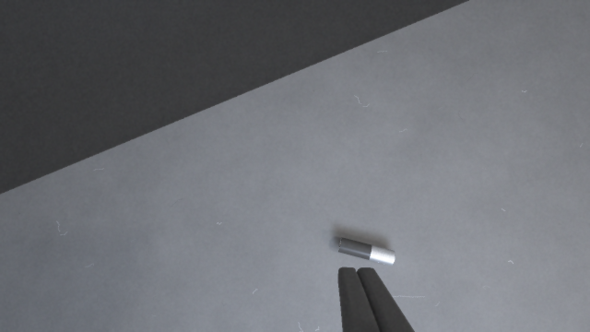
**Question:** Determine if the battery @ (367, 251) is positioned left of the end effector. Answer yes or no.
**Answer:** no

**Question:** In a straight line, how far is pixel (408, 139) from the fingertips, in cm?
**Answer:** ~24.3 cm

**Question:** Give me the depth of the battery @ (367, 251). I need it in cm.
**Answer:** ~27.1 cm

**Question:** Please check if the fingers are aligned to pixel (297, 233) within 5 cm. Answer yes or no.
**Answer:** no

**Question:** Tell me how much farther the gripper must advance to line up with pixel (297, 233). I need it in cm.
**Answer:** ~17.7 cm

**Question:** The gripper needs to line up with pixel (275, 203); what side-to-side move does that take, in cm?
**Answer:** 4.4 cm to the left

